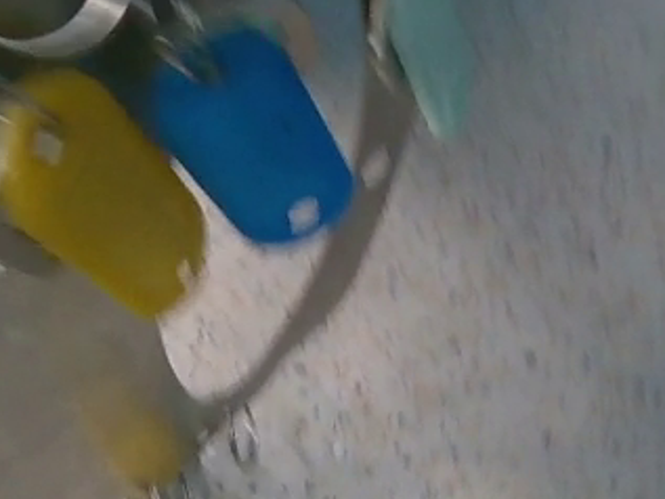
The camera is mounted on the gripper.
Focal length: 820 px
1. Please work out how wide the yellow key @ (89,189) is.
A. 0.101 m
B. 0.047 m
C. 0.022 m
C
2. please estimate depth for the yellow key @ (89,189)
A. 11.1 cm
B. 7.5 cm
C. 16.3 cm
A
